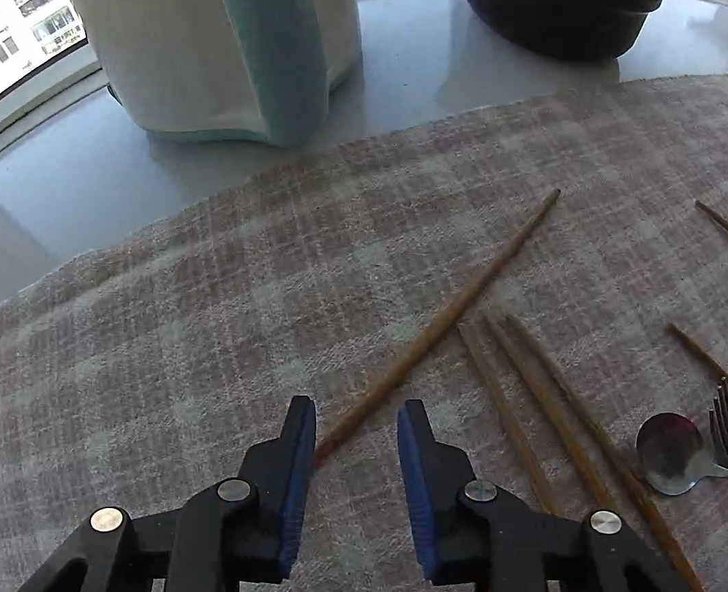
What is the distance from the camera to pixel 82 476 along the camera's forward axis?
6.08 inches

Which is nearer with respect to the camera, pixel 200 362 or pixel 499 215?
pixel 200 362

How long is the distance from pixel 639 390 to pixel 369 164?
0.179 m

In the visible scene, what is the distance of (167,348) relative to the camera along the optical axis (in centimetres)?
18.1

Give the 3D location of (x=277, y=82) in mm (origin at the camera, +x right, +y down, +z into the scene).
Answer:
(-45, -114, 200)

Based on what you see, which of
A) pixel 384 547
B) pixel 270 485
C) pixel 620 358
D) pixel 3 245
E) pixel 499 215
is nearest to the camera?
pixel 270 485

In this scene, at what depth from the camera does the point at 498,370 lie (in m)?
0.168

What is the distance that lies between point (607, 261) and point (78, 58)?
0.495 m

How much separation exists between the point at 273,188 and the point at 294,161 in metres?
0.022

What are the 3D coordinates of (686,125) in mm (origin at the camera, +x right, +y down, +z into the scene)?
(249, -133, 233)

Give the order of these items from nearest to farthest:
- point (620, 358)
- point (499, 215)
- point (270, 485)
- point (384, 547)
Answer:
point (270, 485) → point (384, 547) → point (620, 358) → point (499, 215)

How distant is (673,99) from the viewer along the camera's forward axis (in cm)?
24.7

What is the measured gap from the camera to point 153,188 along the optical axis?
22.8cm

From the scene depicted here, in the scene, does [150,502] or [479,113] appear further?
[479,113]

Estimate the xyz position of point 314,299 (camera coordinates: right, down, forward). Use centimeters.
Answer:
(-2.2, 0.1, 18.7)

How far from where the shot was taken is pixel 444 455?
0.089 meters

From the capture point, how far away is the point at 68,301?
197 millimetres

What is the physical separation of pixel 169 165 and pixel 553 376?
9.62 inches

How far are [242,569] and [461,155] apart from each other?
0.712ft

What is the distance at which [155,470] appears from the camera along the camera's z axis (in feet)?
0.513

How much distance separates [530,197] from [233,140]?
0.177 m

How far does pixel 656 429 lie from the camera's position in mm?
143

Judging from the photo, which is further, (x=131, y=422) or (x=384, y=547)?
(x=131, y=422)
